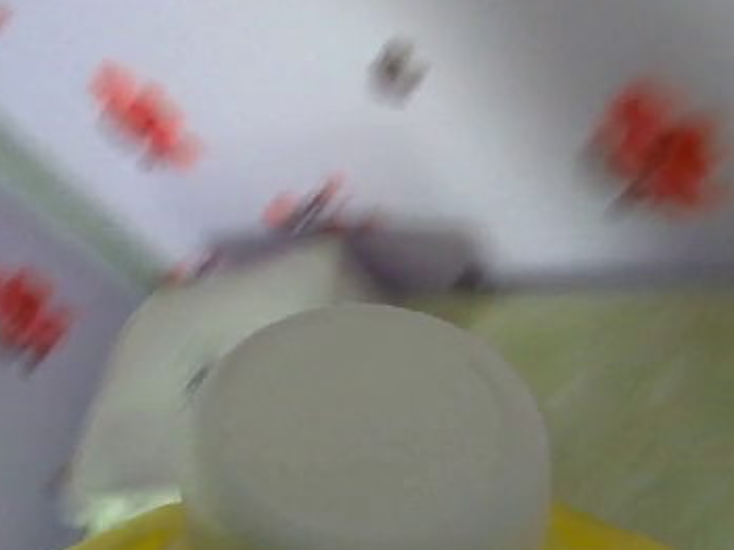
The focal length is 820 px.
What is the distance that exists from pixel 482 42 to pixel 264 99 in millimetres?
192

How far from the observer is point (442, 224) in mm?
669

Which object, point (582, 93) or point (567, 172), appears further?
point (567, 172)

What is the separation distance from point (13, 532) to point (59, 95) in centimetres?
44.3

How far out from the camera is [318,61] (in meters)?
0.557

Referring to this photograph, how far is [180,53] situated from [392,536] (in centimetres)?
58.6

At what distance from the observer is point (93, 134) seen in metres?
0.754

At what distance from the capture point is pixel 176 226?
0.844 m

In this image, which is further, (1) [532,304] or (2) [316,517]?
(1) [532,304]

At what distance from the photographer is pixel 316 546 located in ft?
0.216

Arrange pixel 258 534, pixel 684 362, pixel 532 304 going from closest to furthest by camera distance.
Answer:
pixel 258 534
pixel 684 362
pixel 532 304

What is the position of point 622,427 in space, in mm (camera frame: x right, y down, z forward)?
(167, 100, 545)

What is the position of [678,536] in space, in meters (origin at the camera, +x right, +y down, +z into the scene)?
(0.181, 0.152, 0.487)

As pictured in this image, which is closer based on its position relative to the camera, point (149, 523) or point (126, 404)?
point (149, 523)

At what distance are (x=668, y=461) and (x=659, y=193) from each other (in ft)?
0.565

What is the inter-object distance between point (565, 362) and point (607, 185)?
13.4 centimetres

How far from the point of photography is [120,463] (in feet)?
2.195

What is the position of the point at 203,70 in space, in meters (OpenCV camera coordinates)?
(-0.124, -0.156, 0.610)

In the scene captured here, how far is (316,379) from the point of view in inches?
3.05

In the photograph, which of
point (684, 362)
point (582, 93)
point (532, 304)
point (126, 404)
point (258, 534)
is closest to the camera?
point (258, 534)

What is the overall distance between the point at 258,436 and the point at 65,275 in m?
0.861

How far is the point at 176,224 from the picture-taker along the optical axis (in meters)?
0.844

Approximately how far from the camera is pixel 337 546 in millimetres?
66
